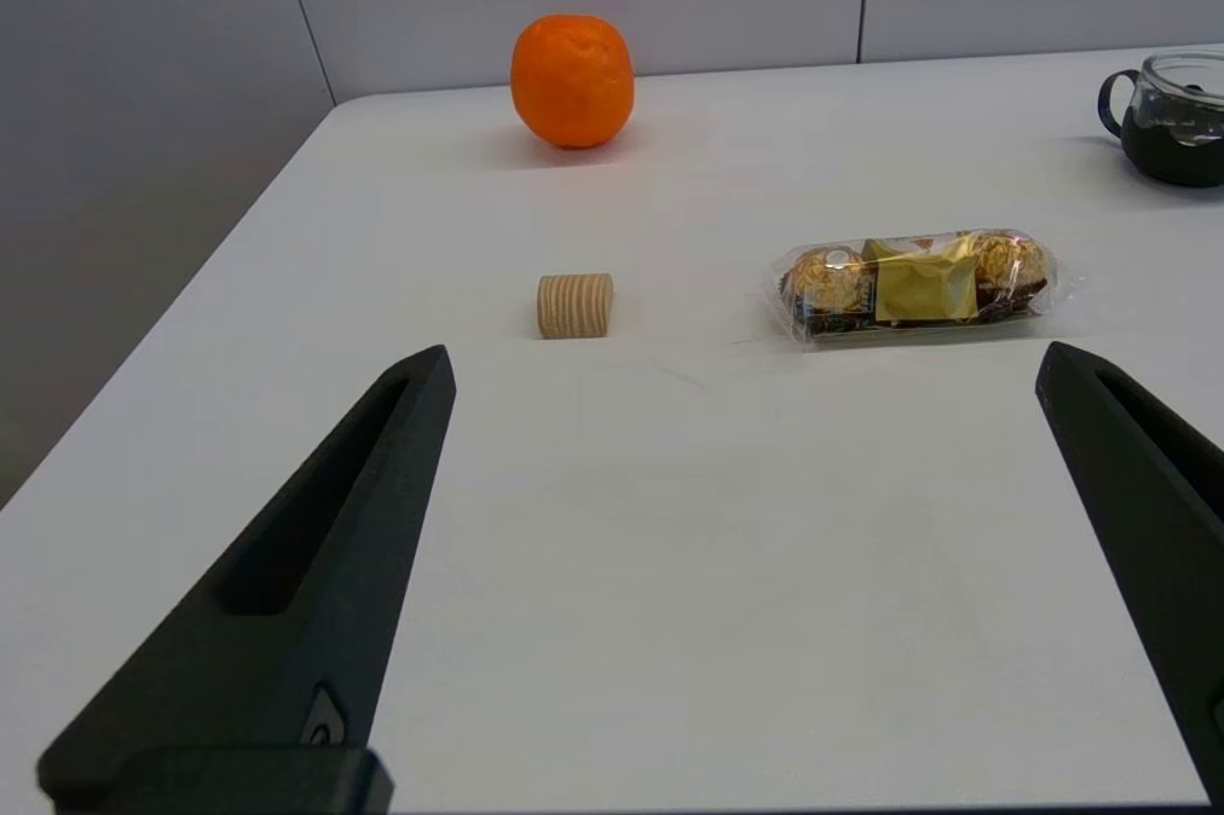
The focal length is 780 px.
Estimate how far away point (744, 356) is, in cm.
32.7
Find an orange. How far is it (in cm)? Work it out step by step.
Position in the image: (570, 71)
Edge pixels: (572, 15), (572, 146)
Size in pixels = 146 - 15 = 131 px
Physical size ≈ 7.3 cm
Distance from the camera = focal length · physical size / size in pixels = 780 · 7.3 / 131 = 43.5 cm
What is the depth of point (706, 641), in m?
0.228
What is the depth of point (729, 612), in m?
0.236
